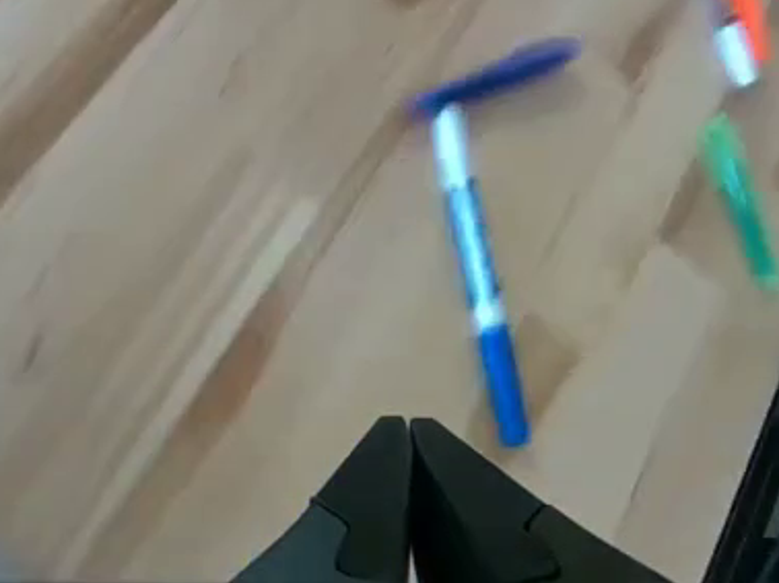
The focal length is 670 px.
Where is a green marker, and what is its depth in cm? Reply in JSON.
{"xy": [724, 147], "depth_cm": 32.8}
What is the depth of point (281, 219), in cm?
25.1
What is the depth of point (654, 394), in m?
0.297
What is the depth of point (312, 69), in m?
0.262
